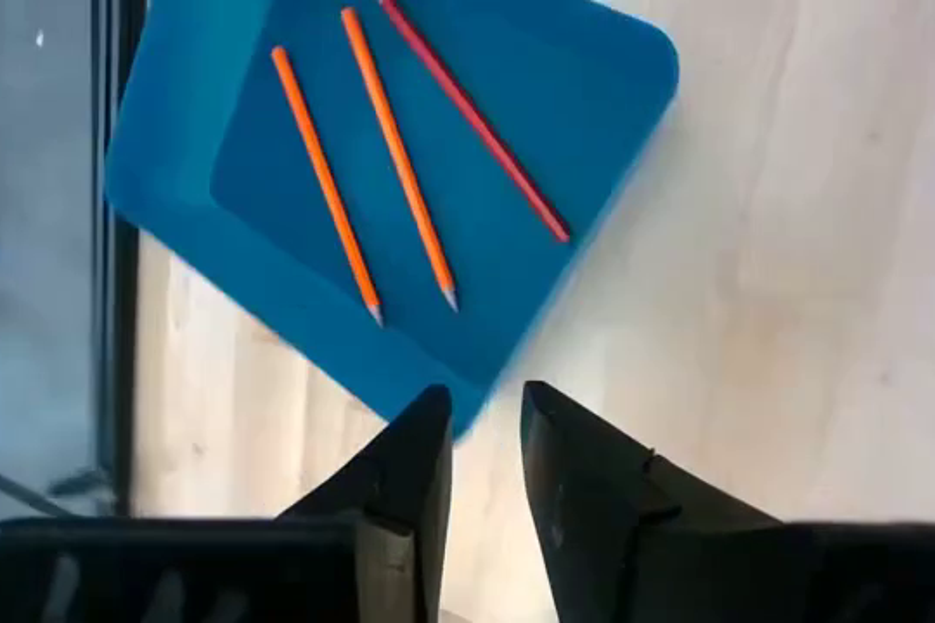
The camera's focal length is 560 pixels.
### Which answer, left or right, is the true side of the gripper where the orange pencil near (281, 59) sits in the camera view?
left

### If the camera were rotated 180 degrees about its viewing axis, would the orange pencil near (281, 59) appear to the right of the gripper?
yes

